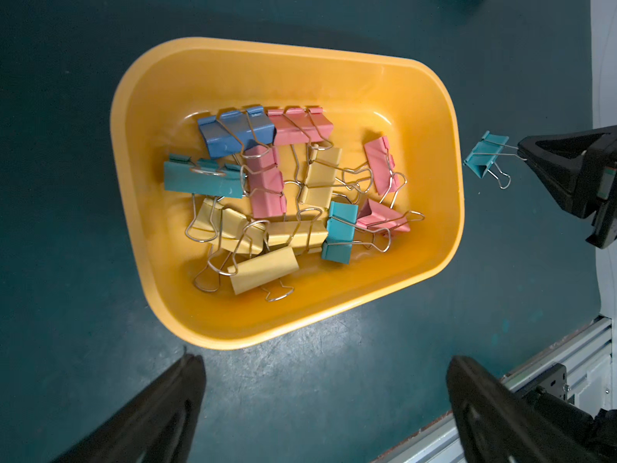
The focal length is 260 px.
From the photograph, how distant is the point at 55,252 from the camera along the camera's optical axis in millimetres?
173

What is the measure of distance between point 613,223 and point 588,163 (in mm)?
48

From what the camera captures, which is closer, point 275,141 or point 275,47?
point 275,47

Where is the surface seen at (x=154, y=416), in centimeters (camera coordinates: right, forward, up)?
(-4.2, 7.5, -4.7)

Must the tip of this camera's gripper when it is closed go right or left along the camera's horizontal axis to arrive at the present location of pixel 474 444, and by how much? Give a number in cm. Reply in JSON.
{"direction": "right", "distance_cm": 4.6}

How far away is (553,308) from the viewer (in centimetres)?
39.9

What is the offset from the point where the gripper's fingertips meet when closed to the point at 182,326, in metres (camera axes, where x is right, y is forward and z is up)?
(-0.072, 0.045, 0.002)

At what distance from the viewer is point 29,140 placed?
0.543 ft

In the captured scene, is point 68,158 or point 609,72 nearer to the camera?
point 68,158

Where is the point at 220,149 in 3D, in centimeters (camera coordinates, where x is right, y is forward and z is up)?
(-6.3, 19.0, 5.5)

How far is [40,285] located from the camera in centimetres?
17.2

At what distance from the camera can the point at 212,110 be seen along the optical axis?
195mm

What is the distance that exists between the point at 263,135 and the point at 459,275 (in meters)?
0.277

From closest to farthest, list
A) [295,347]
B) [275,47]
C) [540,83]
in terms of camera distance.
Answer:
[275,47]
[295,347]
[540,83]

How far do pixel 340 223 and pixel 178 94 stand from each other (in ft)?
0.482

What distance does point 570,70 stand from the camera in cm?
38.5

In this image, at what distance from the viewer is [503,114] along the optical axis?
325 millimetres

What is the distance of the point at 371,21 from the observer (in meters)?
0.244

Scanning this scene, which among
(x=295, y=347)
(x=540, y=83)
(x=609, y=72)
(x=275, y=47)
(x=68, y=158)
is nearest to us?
(x=275, y=47)

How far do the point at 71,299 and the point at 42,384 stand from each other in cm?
5.1

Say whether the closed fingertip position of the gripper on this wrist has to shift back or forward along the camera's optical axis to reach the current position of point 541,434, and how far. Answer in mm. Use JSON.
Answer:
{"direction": "back", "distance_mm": 40}

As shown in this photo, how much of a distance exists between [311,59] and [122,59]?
12.6cm

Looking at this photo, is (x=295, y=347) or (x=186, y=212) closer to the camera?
(x=186, y=212)

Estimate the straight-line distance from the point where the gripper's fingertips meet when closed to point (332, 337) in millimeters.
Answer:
162

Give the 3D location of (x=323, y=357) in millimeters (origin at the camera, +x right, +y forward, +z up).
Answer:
(15, 248, -111)

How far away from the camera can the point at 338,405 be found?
0.844 feet

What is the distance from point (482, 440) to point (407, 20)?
0.328m
